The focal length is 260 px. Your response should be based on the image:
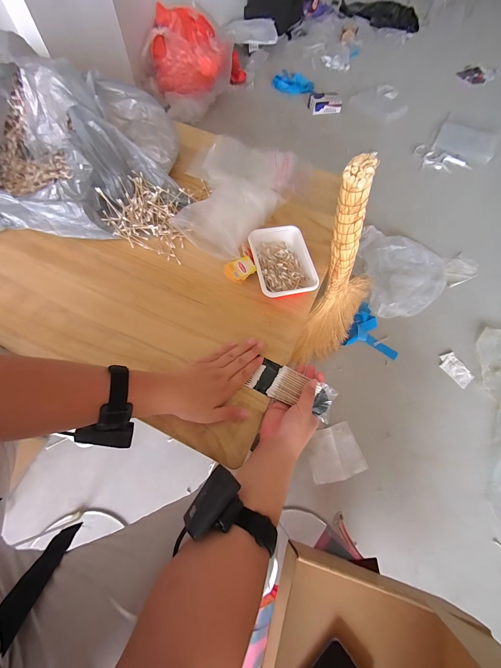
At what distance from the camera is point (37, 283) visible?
52.4 centimetres

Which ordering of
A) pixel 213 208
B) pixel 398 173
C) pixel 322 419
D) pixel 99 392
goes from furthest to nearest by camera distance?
pixel 398 173 > pixel 213 208 > pixel 322 419 > pixel 99 392

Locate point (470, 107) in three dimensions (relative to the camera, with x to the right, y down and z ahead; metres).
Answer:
(1.361, -1.404, 1.613)

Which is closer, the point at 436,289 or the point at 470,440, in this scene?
the point at 470,440

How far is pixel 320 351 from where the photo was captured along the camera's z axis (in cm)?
100.3

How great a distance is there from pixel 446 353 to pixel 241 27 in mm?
2414

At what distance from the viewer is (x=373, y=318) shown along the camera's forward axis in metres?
1.042

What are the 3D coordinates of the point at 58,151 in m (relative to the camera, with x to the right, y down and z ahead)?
(-0.470, -0.448, 0.638)

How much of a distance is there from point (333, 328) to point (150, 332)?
0.653 metres

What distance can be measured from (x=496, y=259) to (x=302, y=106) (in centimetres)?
144.1

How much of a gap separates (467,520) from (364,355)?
0.552 metres

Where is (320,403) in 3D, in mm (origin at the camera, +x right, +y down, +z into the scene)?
(118, 116, 435)

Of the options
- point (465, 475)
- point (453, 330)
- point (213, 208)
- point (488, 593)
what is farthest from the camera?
point (453, 330)

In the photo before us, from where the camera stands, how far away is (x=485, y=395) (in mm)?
909

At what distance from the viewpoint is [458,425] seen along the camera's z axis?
87.4 centimetres

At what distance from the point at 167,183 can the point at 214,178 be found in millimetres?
123

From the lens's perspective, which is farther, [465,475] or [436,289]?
[436,289]

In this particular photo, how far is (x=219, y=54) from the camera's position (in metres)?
1.514

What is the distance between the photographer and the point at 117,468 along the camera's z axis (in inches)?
32.33

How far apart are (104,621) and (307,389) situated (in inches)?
14.21

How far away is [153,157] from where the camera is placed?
2.036 feet

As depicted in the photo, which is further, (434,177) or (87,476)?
(434,177)

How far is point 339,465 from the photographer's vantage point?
2.701 ft
